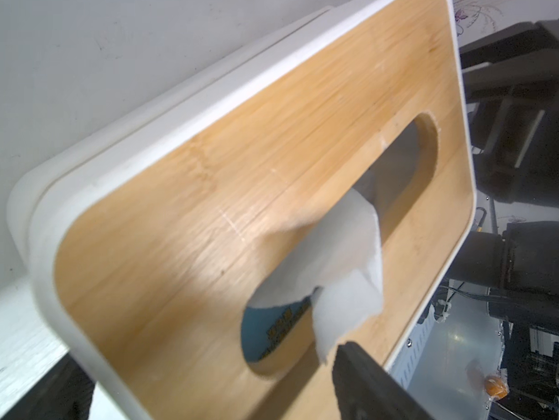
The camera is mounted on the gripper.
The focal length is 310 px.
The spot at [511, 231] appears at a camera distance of 0.438 meters.
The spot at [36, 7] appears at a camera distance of 0.102 meters.
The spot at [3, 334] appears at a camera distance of 0.106 meters.
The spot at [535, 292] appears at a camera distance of 0.407 meters.
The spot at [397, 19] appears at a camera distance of 0.121 meters.
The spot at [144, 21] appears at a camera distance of 0.138 meters.
